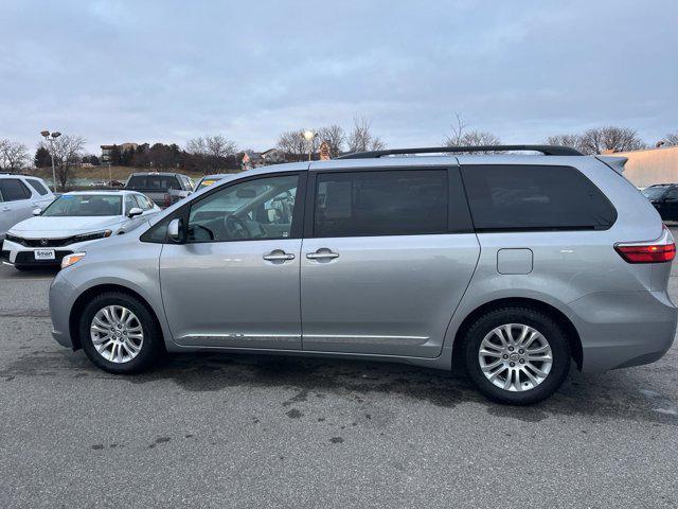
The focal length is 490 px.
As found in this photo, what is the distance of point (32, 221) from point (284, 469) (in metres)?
8.34

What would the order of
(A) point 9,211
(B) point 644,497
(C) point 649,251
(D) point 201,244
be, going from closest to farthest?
(B) point 644,497, (C) point 649,251, (D) point 201,244, (A) point 9,211

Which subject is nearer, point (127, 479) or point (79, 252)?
point (127, 479)

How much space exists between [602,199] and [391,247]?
1.51 meters

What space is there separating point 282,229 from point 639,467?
2774 mm

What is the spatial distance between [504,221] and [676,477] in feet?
5.94

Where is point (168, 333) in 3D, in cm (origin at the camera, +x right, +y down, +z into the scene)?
(-138, 64, 397)

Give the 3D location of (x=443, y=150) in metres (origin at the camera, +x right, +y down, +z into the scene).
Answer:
(0.84, -0.84, 3.91)

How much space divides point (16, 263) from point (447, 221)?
7868mm

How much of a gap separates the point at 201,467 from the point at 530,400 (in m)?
2.28

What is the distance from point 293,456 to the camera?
9.60ft

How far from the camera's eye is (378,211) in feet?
12.0

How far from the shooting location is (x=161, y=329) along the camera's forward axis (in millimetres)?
4023

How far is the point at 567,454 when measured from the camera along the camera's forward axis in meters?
2.95

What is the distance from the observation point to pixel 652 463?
283 centimetres

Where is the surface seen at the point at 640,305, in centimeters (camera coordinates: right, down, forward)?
(204, 35, 331)

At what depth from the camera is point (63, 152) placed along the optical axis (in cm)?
5359

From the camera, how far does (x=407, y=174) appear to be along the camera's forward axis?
3701 mm

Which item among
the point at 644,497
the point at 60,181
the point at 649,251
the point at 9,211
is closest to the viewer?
the point at 644,497

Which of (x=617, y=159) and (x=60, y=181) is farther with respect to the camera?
(x=60, y=181)

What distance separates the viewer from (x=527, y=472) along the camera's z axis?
276 cm

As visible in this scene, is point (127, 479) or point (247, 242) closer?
point (127, 479)

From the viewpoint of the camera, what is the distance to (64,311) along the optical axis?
412 centimetres
